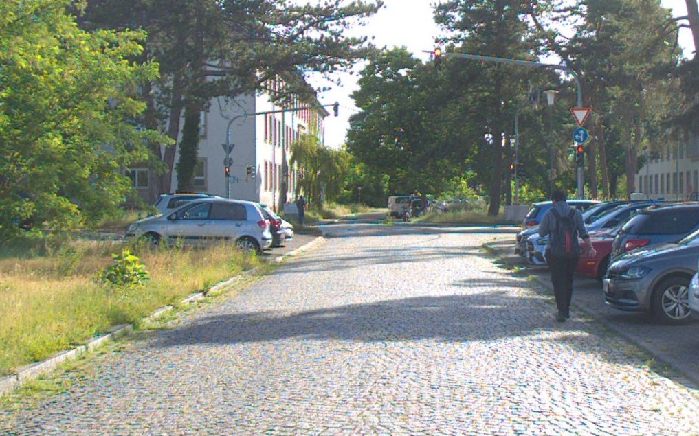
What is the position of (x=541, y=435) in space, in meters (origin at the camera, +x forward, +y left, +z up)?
(7.25, -1.26, -1.37)

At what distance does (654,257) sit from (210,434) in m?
8.37

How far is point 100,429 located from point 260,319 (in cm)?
699

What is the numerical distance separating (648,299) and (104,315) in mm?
6789

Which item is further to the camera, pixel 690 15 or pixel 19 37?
pixel 690 15

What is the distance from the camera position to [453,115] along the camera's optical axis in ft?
237

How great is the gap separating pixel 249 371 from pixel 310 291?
345 inches

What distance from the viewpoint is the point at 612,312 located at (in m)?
15.5

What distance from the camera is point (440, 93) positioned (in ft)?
232

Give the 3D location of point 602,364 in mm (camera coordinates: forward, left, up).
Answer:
(10550, -2431, -1343)

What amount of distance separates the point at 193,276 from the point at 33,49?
993 cm

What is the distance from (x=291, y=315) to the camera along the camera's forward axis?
15.2 metres

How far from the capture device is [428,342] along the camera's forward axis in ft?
38.7

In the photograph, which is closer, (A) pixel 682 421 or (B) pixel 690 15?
(A) pixel 682 421

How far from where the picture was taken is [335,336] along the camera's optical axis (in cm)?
1244

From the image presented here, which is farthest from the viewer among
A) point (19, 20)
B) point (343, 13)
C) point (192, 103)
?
point (343, 13)

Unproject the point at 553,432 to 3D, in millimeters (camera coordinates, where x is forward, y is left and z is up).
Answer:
(7259, -1345, -1354)

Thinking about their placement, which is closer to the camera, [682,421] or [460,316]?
[682,421]

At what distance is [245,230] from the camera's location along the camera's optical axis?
95.4 ft

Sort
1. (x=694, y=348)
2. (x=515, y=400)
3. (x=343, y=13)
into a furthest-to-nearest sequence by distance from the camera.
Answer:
(x=343, y=13) > (x=694, y=348) > (x=515, y=400)

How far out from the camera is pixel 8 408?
9161mm

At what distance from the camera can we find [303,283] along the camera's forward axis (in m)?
20.6

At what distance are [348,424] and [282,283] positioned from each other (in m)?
13.4
